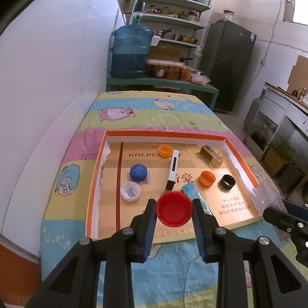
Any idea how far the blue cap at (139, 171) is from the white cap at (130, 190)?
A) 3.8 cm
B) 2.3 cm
A
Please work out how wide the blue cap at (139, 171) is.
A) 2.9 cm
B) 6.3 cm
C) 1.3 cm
A
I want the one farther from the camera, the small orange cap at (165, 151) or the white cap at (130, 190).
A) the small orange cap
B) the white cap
A
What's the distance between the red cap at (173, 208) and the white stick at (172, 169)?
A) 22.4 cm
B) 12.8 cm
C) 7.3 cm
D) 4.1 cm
B
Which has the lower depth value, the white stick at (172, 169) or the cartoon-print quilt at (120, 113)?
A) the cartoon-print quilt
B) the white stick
B
